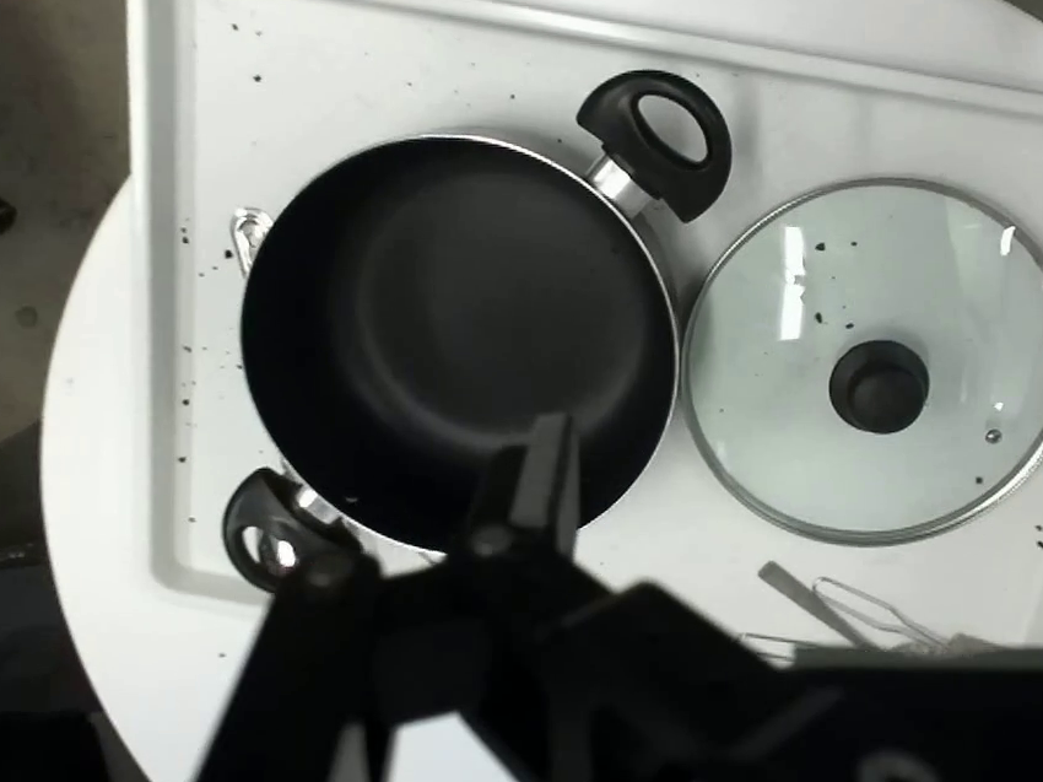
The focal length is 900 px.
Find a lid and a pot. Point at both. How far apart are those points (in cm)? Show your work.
Lid: at (784, 422), depth ~ 60.6 cm
Pot: at (477, 286), depth ~ 60.6 cm
Offset across the image ~ 22.6 cm
Depth offset = 60.6 - 60.6 = 0.0 cm
Distance = sqrt(offset across the image**2 + depth offset**2) = sqrt(22.6**2 + 0.0**2) = 22.6 cm
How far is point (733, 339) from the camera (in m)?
0.591
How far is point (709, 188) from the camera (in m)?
0.471
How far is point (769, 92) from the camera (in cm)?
54.4
